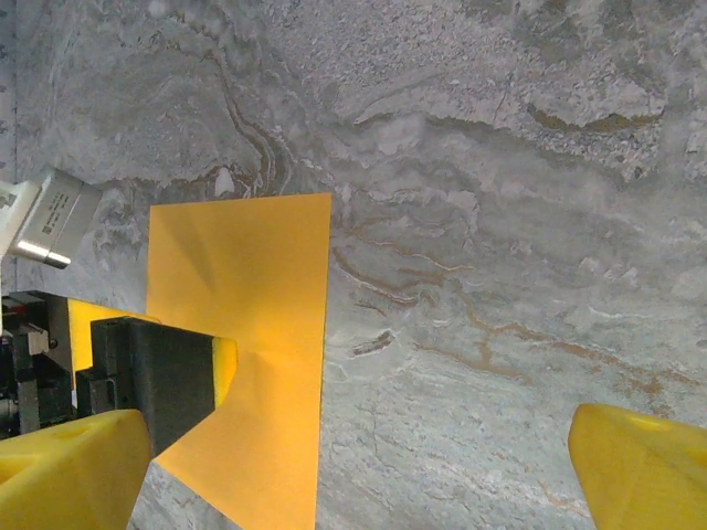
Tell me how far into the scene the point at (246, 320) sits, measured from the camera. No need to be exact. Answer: 25 centimeters.
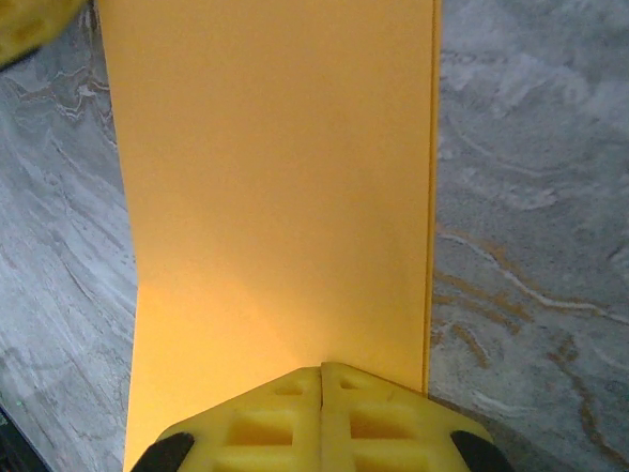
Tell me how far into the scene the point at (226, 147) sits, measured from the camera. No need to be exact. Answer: 10 centimeters.
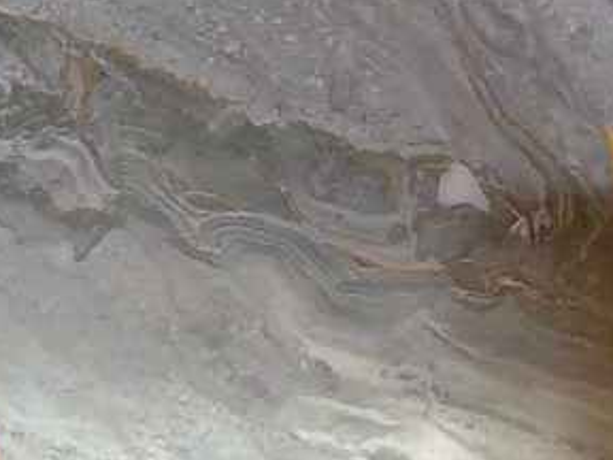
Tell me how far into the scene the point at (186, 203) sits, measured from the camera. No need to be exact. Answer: 26 centimeters.
